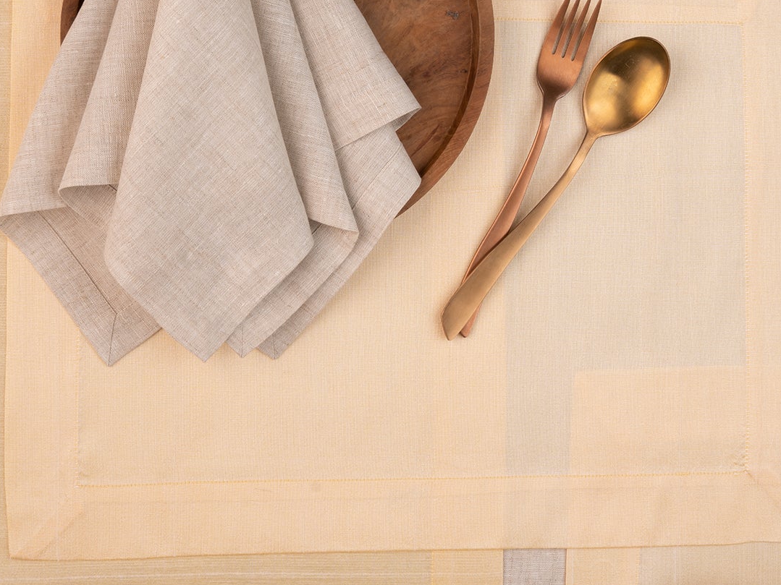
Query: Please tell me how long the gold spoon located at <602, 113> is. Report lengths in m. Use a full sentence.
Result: The overall length of the gold spoon located at <602, 113> works out to 0.215 m.
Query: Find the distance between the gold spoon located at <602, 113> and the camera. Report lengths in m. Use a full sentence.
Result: The z-distance from the camera to the gold spoon located at <602, 113> is 0.716 m.
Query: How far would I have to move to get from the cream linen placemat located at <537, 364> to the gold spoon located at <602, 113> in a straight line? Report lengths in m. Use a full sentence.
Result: A straight line from the cream linen placemat located at <537, 364> to the gold spoon located at <602, 113> would be 0.154 m long.
